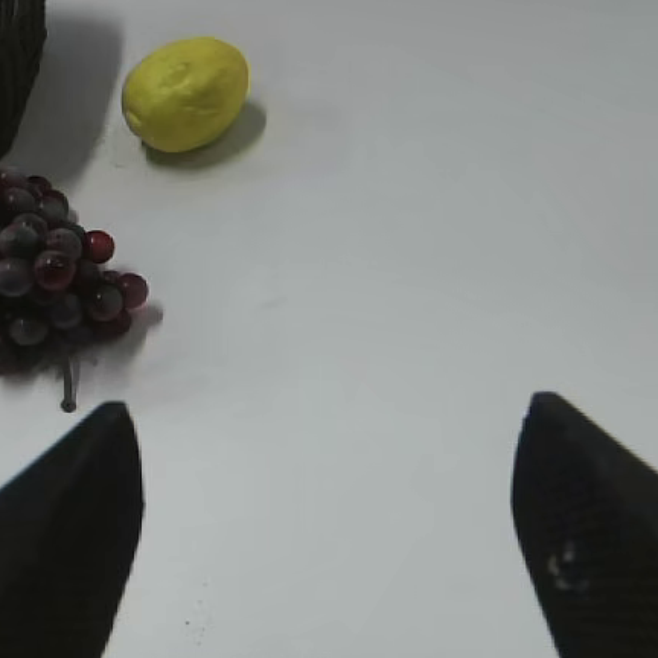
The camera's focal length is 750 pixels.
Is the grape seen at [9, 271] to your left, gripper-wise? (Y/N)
Y

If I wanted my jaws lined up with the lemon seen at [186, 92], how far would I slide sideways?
7.7 cm left

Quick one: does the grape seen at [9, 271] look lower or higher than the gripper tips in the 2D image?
higher

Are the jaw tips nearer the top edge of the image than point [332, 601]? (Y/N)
Y

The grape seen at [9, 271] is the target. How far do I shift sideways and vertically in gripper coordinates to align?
13.5 cm left, 4.8 cm down

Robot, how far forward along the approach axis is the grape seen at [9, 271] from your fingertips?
20.5 cm

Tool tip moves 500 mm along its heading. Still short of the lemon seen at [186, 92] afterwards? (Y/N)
N

